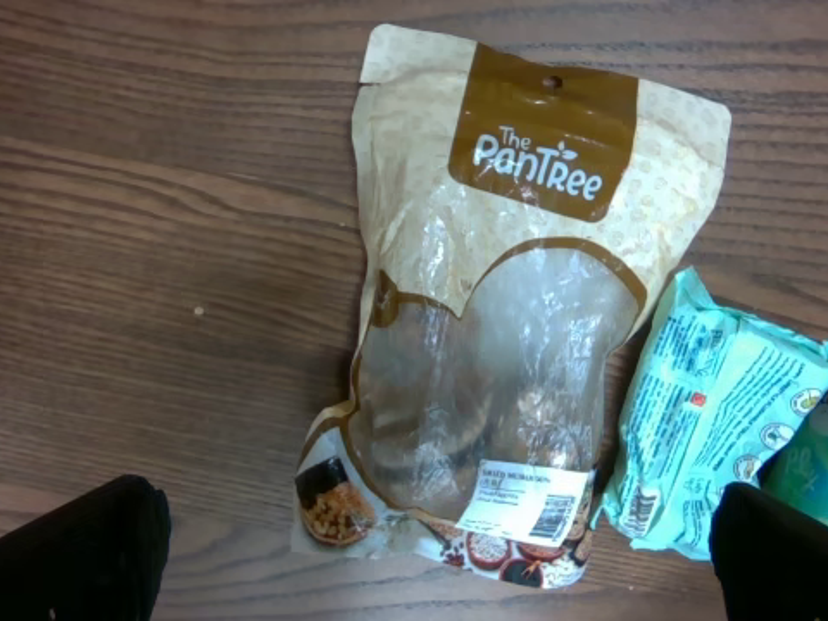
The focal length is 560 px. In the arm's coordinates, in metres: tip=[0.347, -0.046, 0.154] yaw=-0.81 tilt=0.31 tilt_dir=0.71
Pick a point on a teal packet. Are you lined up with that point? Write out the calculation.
Teal packet: pixel (733, 376)
Where the gripper would land: (424, 354)
Gap right in the image ~ 0.125 m
Gap up in the image ~ -0.010 m
Image right, in the arm's axes = (cos(yaw), sin(yaw)) = (cos(-0.81), sin(-0.81)) = (0.689, -0.724)
Image up, in the arm's axes = (-sin(yaw), cos(yaw)) = (0.724, 0.689)
Move = gap right * image right + gap up * image up = 0.125 * (0.689, -0.724) + (-0.010) * (0.724, 0.689) = (0.079, -0.097) m
Target = tip + move = (0.347, -0.046) + (0.079, -0.097) = (0.426, -0.143) m
Length of the move = sqrt(0.079**2 + (-0.097)**2) = 0.125 m
Lined up (within 0.02 m)? 0.125 >= 0.02, so no
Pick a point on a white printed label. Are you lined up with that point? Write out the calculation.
White printed label: pixel (523, 506)
Where the gripper would land: (424, 354)
Gap right in the image ~ 0.041 m
Gap up in the image ~ -0.064 m
Image right, in the arm's axes = (cos(yaw), sin(yaw)) = (cos(-0.81), sin(-0.81)) = (0.689, -0.724)
Image up, in the arm's axes = (-sin(yaw), cos(yaw)) = (0.724, 0.689)
Move = gap right * image right + gap up * image up = 0.041 * (0.689, -0.724) + (-0.064) * (0.724, 0.689) = (-0.018, -0.074) m
Target = tip + move = (0.347, -0.046) + (-0.018, -0.074) = (0.329, -0.120) m
Length of the move = sqrt((-0.018)**2 + (-0.074)**2) = 0.076 m
Lined up (within 0.02 m)? 0.076 >= 0.02, so no
